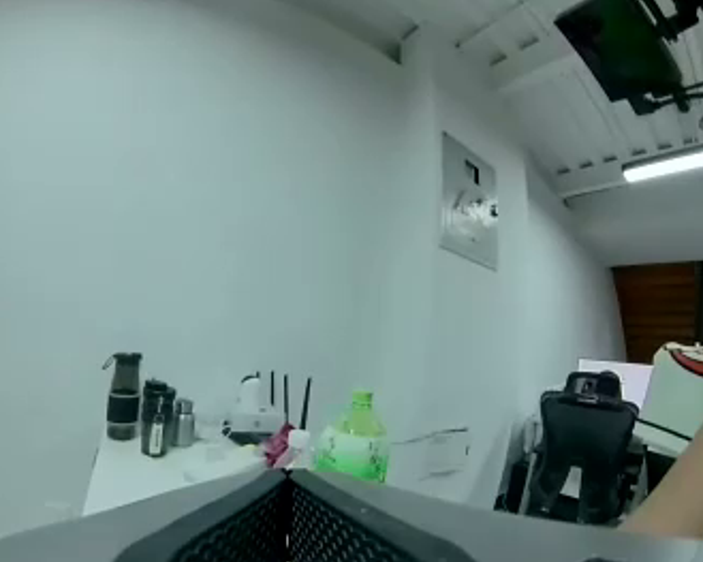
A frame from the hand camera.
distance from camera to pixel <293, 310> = 4 feet
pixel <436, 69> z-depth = 5 feet
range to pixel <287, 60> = 4 feet
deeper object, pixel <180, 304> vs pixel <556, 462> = pixel <556, 462>
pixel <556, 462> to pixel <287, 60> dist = 8 feet
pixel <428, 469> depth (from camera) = 4 feet
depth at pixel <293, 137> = 4 feet
